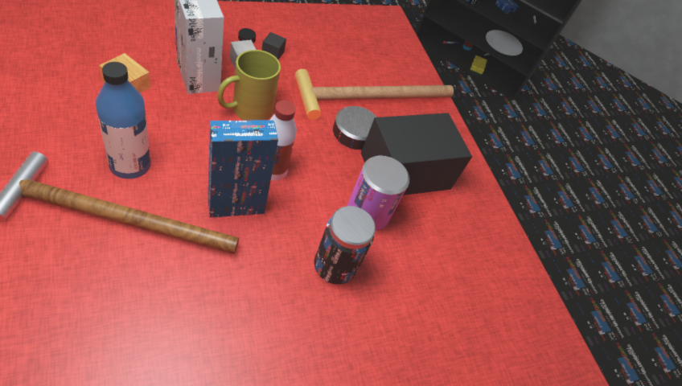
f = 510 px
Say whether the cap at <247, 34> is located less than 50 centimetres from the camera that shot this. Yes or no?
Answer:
No.
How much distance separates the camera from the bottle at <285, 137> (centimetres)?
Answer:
77.0
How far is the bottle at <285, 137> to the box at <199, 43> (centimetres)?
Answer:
23.3
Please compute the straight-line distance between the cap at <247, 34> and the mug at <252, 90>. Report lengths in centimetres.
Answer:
23.7
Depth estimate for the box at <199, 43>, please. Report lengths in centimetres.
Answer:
84.2
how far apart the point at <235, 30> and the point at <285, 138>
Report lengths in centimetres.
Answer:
40.6
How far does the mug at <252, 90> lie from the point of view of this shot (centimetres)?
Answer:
85.5
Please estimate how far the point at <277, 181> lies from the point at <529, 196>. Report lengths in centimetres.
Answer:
160.0
